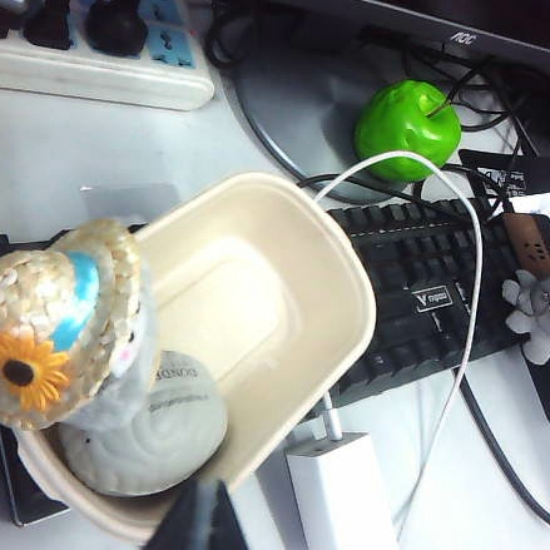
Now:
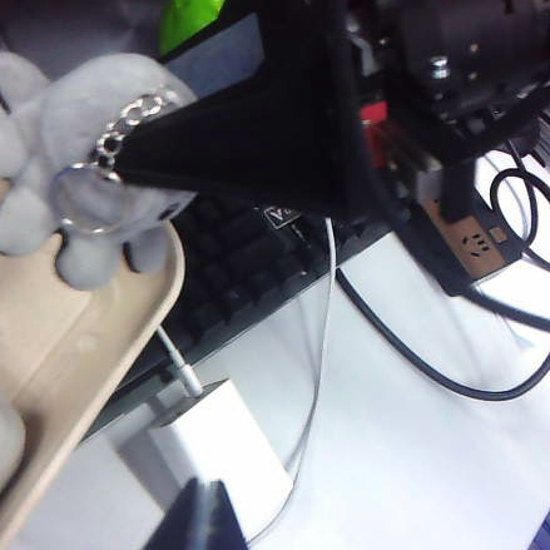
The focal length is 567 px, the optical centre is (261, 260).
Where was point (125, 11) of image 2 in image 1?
[333, 89]
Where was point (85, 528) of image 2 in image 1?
hidden
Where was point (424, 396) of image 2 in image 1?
[512, 511]
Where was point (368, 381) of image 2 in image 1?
[467, 479]
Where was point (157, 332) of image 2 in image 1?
hidden
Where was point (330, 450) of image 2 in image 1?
[423, 531]
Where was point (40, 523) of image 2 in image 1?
hidden
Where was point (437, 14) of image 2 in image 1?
out of view
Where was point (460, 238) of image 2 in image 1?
out of view
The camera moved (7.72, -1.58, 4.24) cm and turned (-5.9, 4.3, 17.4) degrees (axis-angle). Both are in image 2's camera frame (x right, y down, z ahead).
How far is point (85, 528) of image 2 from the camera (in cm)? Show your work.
Same point in image 1: hidden, so can't triangulate
Estimated depth: about 27.6 cm
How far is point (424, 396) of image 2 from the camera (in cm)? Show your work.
Same point in image 1: (512, 511)
Lens distortion: small
With the camera's turn undone = (512, 511) rotated by (5.9, -4.3, -17.4) degrees = (507, 364)
Parallax in x = 507 - 424 = 83 px
Pixels from centre = 507 - 261 = 246 px
Depth = (focal length * move right - pixels from centre * move ahead) / parallax = (567 * 7.72 - 246 * 4.24) / 83 = (4377.24 - 1043.04) / 83 = 3334.2 / 83 = 40.2 cm
